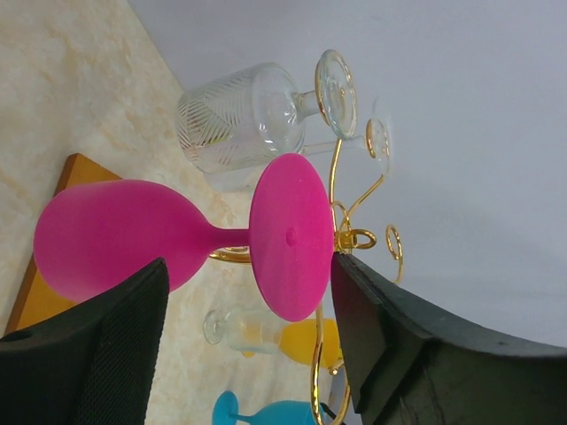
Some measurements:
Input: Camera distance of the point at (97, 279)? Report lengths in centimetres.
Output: I'd say 20 centimetres.
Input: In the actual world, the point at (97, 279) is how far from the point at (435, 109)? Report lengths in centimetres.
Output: Just about 52 centimetres.
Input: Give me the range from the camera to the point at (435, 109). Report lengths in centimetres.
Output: Its depth is about 57 centimetres.
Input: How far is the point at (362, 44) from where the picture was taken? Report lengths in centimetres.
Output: About 52 centimetres.
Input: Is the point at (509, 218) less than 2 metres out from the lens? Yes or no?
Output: yes
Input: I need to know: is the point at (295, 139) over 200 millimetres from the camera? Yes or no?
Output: yes
